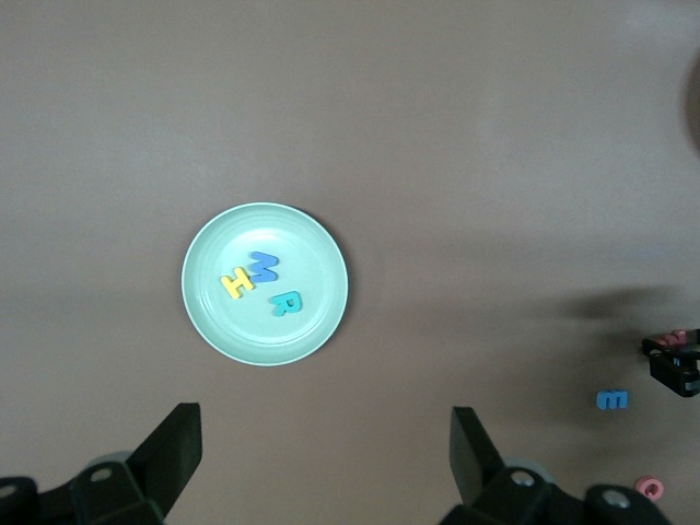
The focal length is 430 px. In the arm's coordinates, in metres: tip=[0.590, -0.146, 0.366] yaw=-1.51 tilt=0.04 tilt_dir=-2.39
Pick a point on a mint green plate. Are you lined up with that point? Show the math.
Mint green plate: pixel (242, 327)
Spot straight below the gripper: (338, 285)
Error right in the picture ≈ -0.123 m
Error up in the picture ≈ -0.054 m
Picture right, in the arm's axes = (cos(yaw), sin(yaw)) = (cos(-1.51), sin(-1.51)) = (0.061, -0.998)
Picture up, in the arm's axes = (-sin(yaw), cos(yaw)) = (0.998, 0.061)
Move = error right × picture right + error up × picture up = -0.123 × (0.061, -0.998) + (-0.054) × (0.998, 0.061) = (-0.061, 0.119) m
New position = tip + move = (0.590, -0.146) + (-0.061, 0.119) = (0.529, -0.027) m
Length of the move = √((-0.061)² + 0.119²) = 0.134 m
Lined up (within 0.02 m)? 0.134 ≥ 0.02, so no
